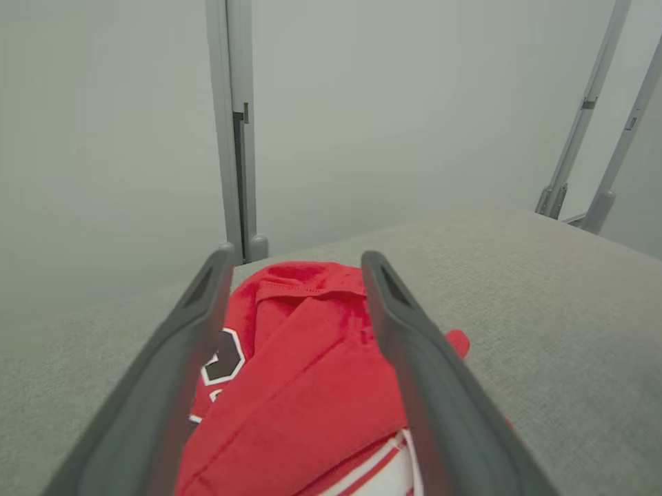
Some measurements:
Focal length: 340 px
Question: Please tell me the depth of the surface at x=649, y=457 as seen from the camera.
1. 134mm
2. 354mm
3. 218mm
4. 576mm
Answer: 3. 218mm

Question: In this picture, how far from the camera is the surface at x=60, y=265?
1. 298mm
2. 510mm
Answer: 2. 510mm

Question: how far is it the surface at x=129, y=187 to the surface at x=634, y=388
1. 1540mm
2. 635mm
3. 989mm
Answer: 2. 635mm

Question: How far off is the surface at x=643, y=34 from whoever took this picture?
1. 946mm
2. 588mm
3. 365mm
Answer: 1. 946mm

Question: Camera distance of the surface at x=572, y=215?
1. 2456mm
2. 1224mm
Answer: 2. 1224mm

